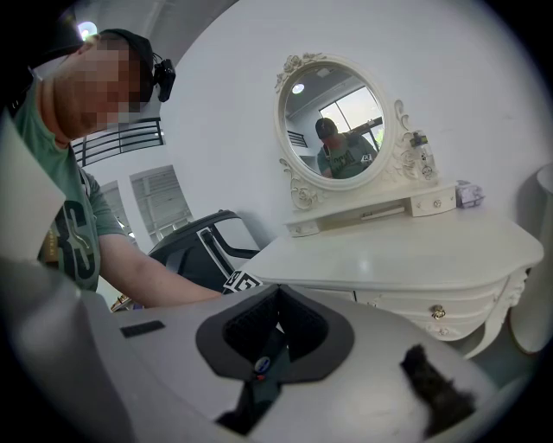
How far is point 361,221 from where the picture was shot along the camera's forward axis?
1.713 ft

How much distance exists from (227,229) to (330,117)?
2.680ft

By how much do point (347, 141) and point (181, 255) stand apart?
921mm

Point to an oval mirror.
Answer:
[333, 120]

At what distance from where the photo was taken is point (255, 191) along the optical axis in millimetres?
922

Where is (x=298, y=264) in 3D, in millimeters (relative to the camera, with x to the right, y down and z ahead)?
(66, 154, 445)

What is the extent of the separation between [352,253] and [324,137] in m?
0.529

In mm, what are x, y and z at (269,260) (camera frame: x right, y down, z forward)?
(-47, 178, 563)

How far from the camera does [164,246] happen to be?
50.4cm

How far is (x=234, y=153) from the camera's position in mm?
895

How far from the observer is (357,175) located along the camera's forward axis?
506 millimetres

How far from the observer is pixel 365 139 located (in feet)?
1.460

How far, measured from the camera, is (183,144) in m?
1.339

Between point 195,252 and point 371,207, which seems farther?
point 195,252

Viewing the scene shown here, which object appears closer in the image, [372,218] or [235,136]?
[372,218]

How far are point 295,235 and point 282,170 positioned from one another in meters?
0.377

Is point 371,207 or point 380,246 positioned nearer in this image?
point 380,246

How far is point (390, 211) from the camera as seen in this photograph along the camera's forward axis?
0.433m
